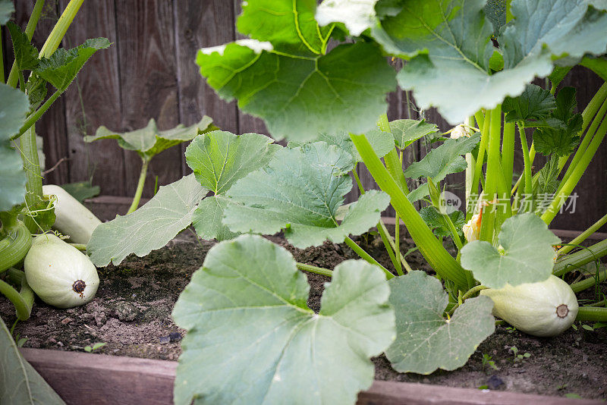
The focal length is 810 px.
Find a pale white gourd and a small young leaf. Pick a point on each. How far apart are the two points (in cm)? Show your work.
Pale white gourd: pixel (536, 306), depth ≈ 126.5 cm
Small young leaf: pixel (302, 198), depth ≈ 131.6 cm
Gap in the image plane ≈ 40.2 cm
Depth gap = 131.6 - 126.5 = 5.1 cm
Total distance = √(gap in the image plane² + depth gap²) = √(40.2² + 5.1²) = 40.5 cm
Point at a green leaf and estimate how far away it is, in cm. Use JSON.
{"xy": [301, 86], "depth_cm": 116.3}
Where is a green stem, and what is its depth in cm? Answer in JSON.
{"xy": [410, 217], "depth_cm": 129.4}
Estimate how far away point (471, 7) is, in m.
1.16
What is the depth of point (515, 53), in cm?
114.2
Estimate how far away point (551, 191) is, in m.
1.40
